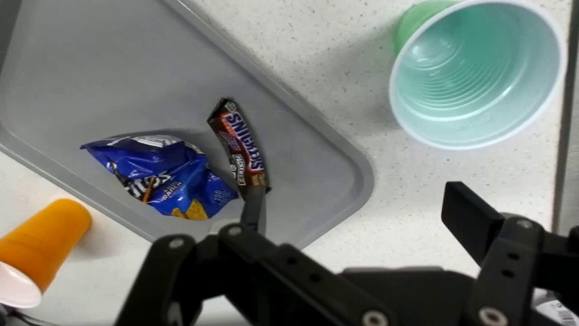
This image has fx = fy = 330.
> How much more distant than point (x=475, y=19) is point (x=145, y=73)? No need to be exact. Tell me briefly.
The depth gap between point (x=475, y=19) and the farther point (x=145, y=73) is 0.08 m.
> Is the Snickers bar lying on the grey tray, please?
Yes, the Snickers bar is lying on the grey tray.
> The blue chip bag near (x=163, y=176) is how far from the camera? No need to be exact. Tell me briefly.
The blue chip bag near (x=163, y=176) is at a depth of 0.34 m.
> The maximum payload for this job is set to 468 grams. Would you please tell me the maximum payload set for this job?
The maximum payload is set to 468 grams.
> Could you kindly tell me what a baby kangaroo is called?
A joey
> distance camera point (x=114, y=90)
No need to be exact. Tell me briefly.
Point (x=114, y=90) is at a depth of 0.35 m.
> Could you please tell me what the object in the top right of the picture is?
It is a light green plastic cup with a white rim.
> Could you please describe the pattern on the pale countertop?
The countertop is covered with small, fine speckles.
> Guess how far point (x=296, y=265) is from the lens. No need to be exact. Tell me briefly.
The estimated depth of point (x=296, y=265) from the camera is 0.09 m.
